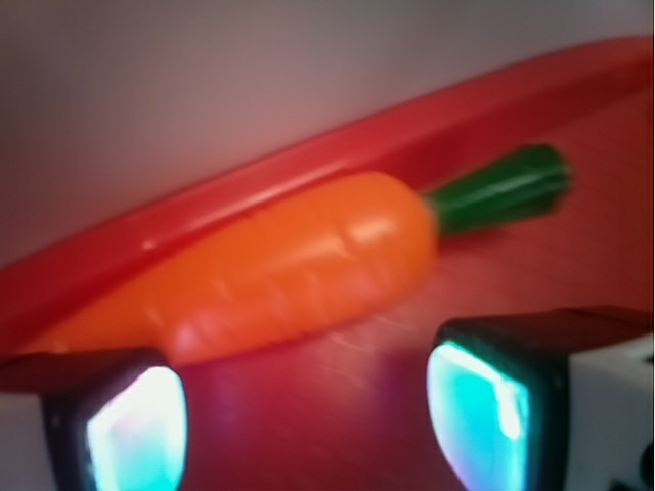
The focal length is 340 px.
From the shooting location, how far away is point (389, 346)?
0.253 feet

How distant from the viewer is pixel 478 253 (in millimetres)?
85

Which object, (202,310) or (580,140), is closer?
(202,310)

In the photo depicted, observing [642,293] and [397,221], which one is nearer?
[397,221]

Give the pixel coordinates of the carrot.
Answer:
[276,270]

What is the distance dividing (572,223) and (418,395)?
0.212 feet

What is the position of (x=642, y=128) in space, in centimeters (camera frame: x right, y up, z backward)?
(11.3, 4.2, -10.1)

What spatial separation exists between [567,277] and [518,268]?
14 mm

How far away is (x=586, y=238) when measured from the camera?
0.289 feet

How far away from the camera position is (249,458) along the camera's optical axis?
0.226 feet

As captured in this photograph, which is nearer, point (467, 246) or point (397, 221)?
point (397, 221)

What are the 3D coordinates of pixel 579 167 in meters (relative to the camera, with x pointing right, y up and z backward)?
(0.080, 0.025, -0.095)

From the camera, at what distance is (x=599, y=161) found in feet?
0.315

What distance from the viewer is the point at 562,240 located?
0.287 feet

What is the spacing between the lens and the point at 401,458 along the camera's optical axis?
7.0 centimetres

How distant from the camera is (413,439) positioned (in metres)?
0.071
